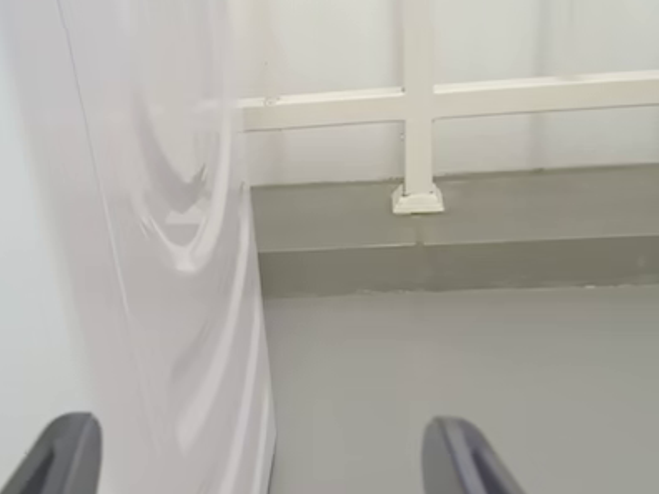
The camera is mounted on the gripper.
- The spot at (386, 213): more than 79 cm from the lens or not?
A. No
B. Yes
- B. Yes
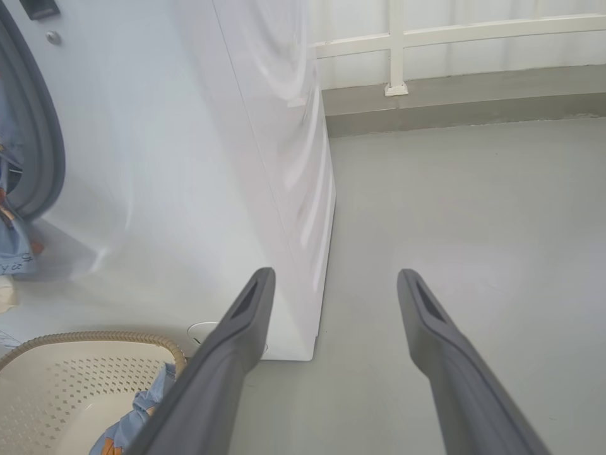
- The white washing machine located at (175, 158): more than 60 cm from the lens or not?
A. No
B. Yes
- A. No
